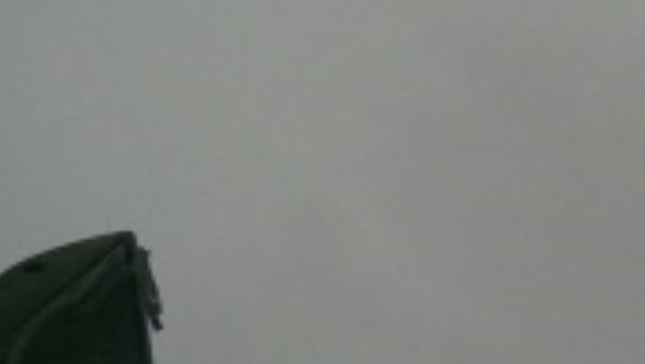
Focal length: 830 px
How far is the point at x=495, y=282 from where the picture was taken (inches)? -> 6.7 inches
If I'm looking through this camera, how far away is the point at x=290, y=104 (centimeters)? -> 20.3 centimeters
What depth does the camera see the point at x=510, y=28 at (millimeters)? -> 210 millimeters
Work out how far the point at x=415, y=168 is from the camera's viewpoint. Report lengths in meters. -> 0.189 meters
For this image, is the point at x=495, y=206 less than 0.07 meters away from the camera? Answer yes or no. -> no
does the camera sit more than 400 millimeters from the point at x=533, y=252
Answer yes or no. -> no
